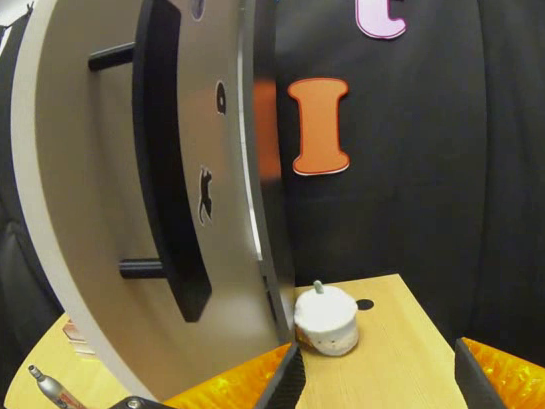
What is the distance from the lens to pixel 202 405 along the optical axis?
0.280 ft

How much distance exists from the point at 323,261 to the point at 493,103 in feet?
1.154

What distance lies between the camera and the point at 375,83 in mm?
353

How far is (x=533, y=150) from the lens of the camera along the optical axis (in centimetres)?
28.9

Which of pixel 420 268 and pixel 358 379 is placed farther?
pixel 420 268

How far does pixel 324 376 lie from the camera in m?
0.278

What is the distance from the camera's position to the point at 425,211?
0.398 meters

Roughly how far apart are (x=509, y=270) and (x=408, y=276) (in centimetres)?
15.5

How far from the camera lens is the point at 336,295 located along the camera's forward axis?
0.309m

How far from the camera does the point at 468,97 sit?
34.4 cm

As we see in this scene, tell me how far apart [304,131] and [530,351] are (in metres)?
0.487

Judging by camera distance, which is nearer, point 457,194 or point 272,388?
point 272,388

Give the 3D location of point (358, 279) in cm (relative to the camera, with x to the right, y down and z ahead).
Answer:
(12.0, 12.5, 43.8)

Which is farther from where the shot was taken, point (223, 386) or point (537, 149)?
point (537, 149)

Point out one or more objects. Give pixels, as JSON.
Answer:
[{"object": "open cabinet door", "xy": [102, 164]}]

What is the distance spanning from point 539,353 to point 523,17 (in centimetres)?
54.7

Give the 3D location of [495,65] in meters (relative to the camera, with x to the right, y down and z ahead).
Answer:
(0.287, -0.224, 0.317)

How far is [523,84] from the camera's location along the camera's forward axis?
282 mm
